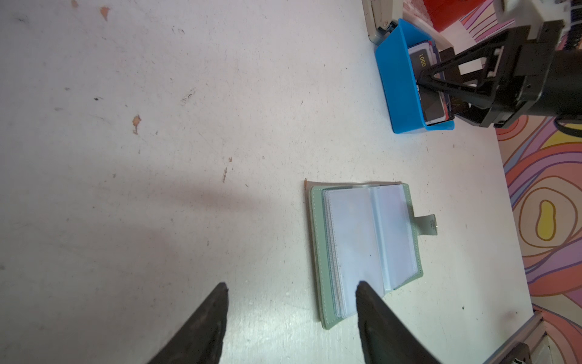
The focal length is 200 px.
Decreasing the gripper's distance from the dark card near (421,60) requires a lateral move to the right.
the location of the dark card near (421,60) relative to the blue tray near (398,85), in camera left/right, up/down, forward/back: 3.5 cm right, 3.4 cm up and 1.0 cm forward
